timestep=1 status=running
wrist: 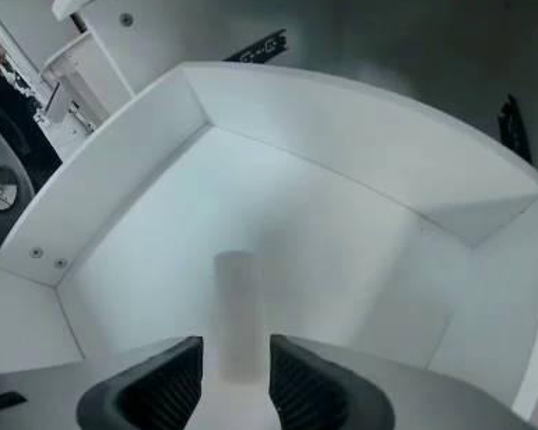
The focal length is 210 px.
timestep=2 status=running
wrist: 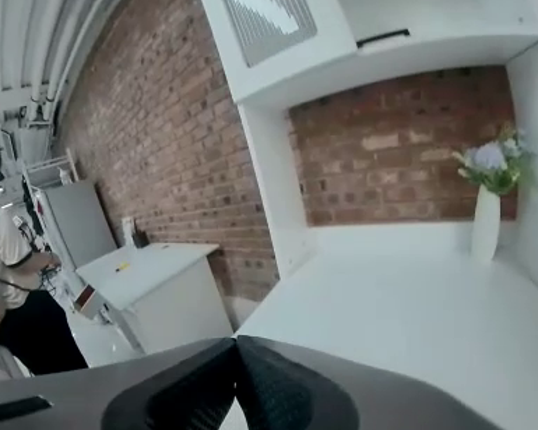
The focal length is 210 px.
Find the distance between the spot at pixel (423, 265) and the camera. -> Around 534 millimeters.
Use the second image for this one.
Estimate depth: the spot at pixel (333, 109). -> Around 685 millimeters.
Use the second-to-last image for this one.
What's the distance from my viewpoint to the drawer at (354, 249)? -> Around 176 millimeters.
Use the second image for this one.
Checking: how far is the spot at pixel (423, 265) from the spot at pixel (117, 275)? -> Around 1402 millimeters.
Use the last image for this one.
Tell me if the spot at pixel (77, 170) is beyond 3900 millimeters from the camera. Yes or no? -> No.
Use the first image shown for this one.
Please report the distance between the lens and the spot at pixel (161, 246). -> Around 195 millimeters.
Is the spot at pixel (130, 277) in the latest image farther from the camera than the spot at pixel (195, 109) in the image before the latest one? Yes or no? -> Yes.
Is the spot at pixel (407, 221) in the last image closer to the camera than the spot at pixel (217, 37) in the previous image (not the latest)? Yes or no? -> No.
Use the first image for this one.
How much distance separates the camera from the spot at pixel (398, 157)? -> Around 163 millimeters.
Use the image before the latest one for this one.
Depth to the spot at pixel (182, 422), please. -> Around 66 millimeters.
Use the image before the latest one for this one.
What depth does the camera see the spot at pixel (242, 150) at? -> Around 249 millimeters.
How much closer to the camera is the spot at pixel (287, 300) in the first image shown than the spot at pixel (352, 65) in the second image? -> 245 millimeters.
